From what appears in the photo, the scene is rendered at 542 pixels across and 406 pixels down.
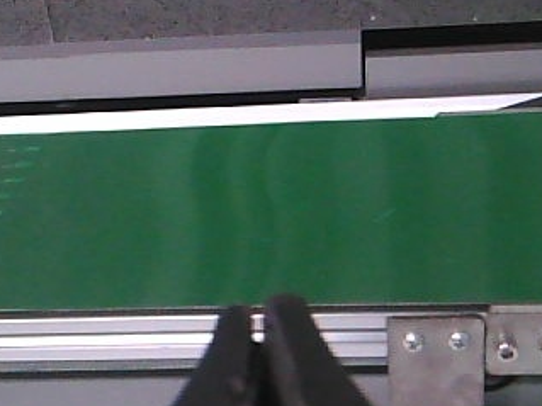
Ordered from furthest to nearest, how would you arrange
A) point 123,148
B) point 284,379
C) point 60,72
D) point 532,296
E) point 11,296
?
point 60,72 > point 123,148 > point 11,296 > point 532,296 > point 284,379

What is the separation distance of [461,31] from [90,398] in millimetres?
373

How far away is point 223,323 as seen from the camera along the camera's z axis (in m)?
0.104

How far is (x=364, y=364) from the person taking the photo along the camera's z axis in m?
0.315

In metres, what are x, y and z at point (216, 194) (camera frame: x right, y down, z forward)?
(-0.024, -0.004, 0.376)

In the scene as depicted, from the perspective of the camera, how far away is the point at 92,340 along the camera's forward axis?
1.041ft

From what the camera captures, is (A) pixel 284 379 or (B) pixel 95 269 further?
(B) pixel 95 269

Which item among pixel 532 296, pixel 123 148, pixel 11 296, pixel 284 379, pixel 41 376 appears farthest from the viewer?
pixel 123 148

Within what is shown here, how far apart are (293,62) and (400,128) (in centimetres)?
20.5

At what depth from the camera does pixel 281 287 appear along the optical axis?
314mm

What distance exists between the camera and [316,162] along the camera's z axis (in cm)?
39.3

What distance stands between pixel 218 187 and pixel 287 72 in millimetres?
249

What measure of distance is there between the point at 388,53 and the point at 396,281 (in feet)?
1.055

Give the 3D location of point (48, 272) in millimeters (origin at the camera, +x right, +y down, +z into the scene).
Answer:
(-88, 27, 333)

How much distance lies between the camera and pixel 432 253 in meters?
0.325

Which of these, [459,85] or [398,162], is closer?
[398,162]

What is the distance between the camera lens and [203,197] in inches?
14.71

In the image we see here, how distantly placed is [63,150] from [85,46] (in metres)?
0.205

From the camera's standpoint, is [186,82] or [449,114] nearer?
[449,114]

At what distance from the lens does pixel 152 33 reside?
23.04 inches

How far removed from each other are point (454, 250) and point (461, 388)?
0.051 m

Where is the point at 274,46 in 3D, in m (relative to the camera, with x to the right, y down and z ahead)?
(0.003, -0.113, 0.596)

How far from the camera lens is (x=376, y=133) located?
413 millimetres
